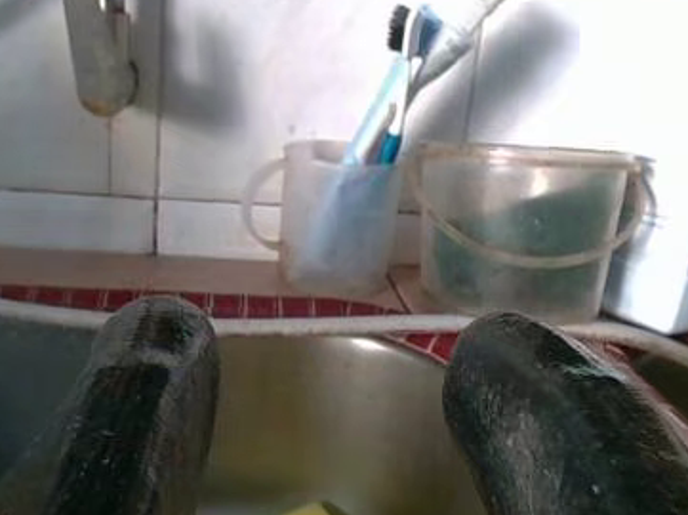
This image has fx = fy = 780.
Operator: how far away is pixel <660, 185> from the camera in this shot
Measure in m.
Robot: I'd say 0.435 meters.
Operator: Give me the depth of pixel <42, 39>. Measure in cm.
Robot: The camera is 43.6 centimeters from pixel <42, 39>.
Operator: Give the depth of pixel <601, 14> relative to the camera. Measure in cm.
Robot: Maybe 49.1 centimeters.
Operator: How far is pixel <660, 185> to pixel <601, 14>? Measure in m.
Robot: That's roughly 0.125 meters.
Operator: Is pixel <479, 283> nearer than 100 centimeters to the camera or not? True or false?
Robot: true
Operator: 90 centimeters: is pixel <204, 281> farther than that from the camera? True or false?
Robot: false
